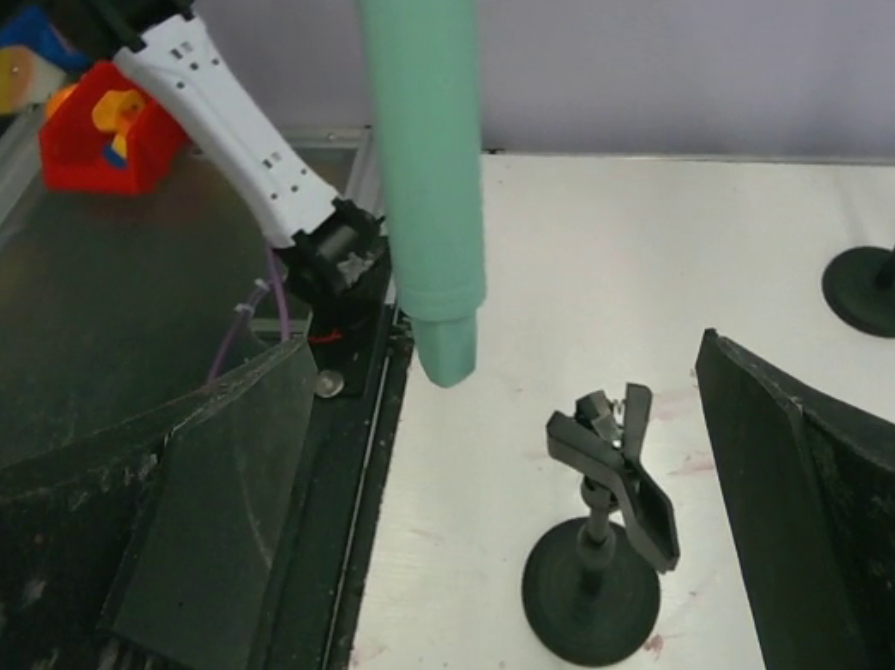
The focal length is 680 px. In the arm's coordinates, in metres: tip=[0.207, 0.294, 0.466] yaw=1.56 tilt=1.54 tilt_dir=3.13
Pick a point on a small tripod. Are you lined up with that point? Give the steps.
Small tripod: at (590, 588)
Where the gripper would land if lowered vertically: (530, 665)
Offset right in the image ≈ 0.047 m
Offset up in the image ≈ 0.049 m
Image right, in the arm's axes = (cos(yaw), sin(yaw)) = (cos(1.56), sin(1.56)) = (0.011, 1.000)
Image up, in the arm's axes = (-sin(yaw), cos(yaw)) = (-1.000, 0.011)
Move = offset right × image right + offset up × image up = 0.047 × (0.011, 1.000) + 0.049 × (-1.000, 0.011) = (-0.048, 0.048) m
Goal = tip + move = (0.207, 0.294) + (-0.048, 0.048) = (0.159, 0.342) m
Distance to move = √((-0.048)² + 0.048²) = 0.068 m
Lined up (within 0.02 m)? 0.068 ≥ 0.02, so no
